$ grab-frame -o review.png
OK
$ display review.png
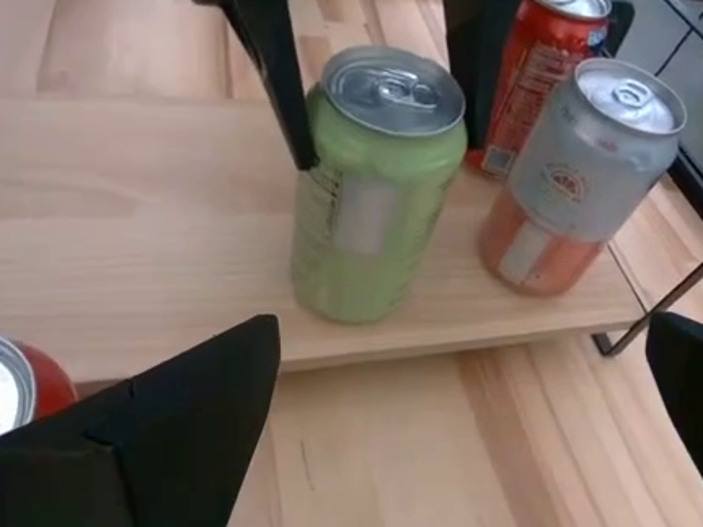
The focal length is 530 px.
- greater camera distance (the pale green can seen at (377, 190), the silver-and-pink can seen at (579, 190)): The silver-and-pink can.
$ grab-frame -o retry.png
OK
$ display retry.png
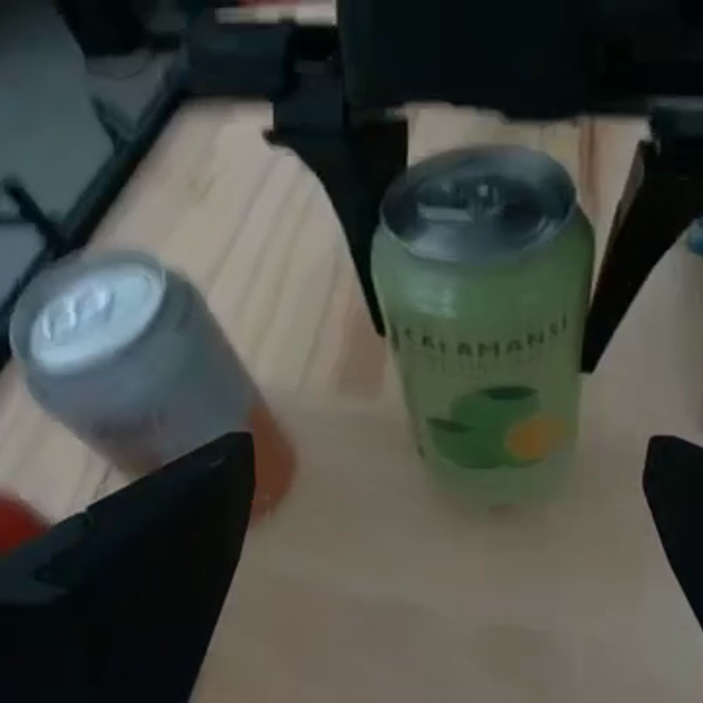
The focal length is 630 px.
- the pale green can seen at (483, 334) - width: 59 mm.
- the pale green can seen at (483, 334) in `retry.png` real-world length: 113 mm.
